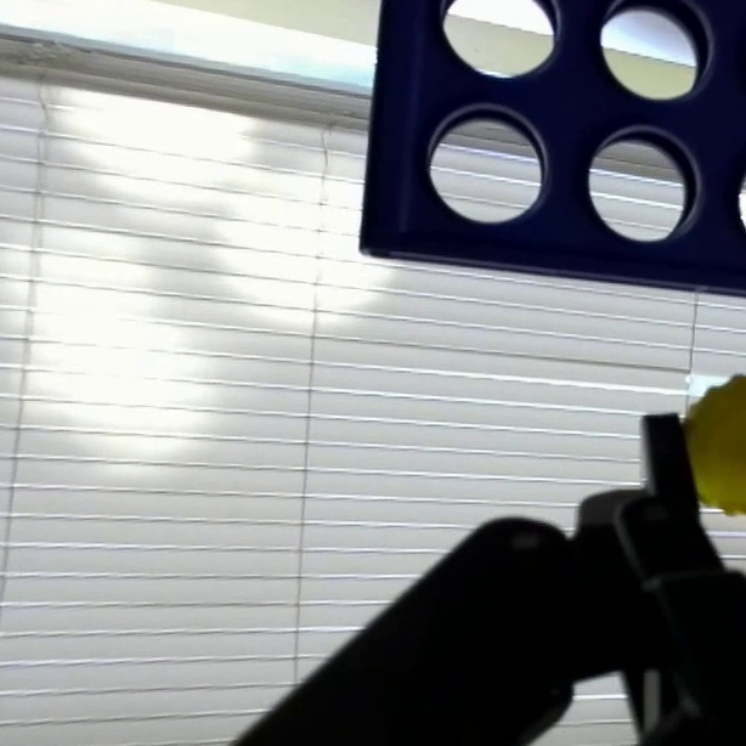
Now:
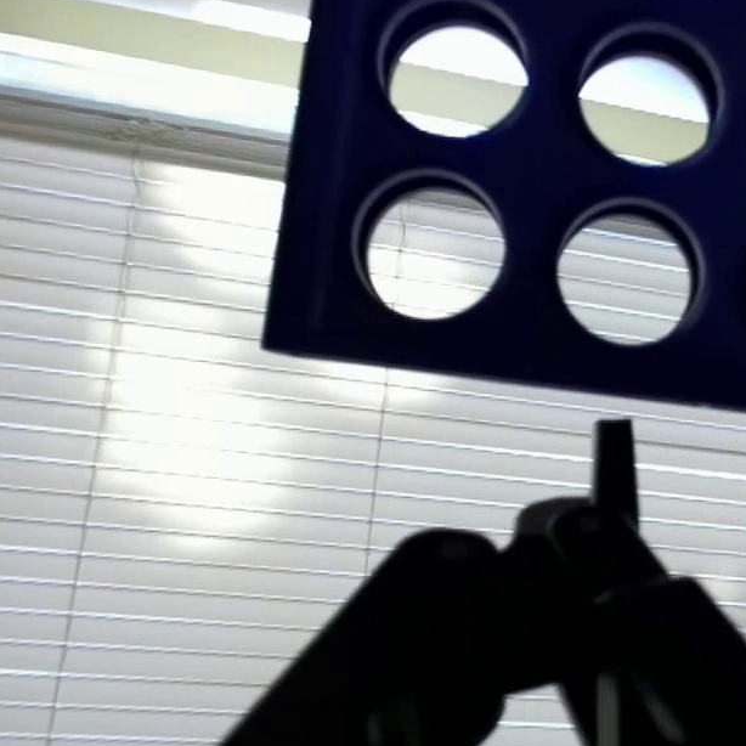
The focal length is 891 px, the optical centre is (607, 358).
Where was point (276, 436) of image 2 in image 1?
[205, 363]
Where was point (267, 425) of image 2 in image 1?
[196, 353]
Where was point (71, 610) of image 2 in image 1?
[7, 541]
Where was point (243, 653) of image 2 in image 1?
[188, 574]
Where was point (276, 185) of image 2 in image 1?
[190, 110]
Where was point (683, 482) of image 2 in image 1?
[617, 398]
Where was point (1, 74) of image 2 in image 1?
out of view
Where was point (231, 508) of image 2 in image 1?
[166, 435]
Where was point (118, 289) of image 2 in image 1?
[33, 219]
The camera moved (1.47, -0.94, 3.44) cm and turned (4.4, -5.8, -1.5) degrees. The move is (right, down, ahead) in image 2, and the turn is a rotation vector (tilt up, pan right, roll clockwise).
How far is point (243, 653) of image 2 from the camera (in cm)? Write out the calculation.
Match in image 1: (188, 574)
Lens distortion: small
With the camera's turn undone = (188, 574) rotated by (-4.4, 5.8, 1.5) degrees = (280, 628)
Shift in x = 280 - 243 = 37 px
Pixels from centre = 280 - 607 = -327 px
Depth = (focal length * move right - pixels from centre * move ahead) / shift = (891 * 1.47 - (-327) * 3.44) / 37 = (1309.77 - (-1124.88)) / 37 = 2434.65 / 37 = 65.8 cm
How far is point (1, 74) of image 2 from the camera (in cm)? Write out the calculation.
Match in image 1: out of view, so can't triangulate
Depth ~ 68.9 cm
